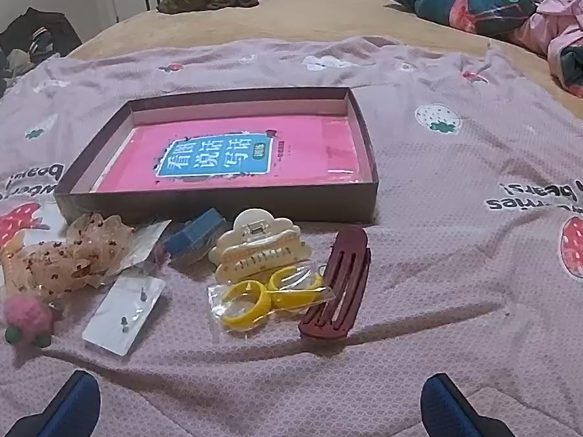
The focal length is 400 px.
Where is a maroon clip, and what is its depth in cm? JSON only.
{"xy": [339, 286], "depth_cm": 27.0}
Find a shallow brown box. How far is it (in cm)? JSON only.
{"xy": [366, 152], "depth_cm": 36.6}
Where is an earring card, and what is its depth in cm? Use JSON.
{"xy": [125, 313], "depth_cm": 26.7}
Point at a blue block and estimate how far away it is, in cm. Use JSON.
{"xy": [195, 233], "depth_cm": 29.7}
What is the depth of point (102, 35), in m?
1.173
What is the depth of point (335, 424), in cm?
20.8
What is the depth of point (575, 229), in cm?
29.5
